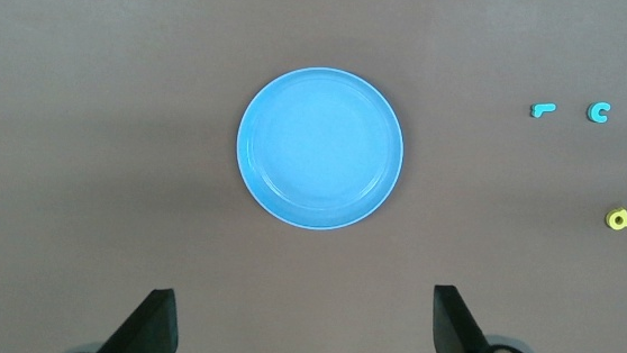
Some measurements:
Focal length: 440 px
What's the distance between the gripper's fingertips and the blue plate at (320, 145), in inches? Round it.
approximately 15 in
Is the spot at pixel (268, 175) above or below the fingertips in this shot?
above
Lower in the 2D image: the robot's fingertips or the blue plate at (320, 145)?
the robot's fingertips
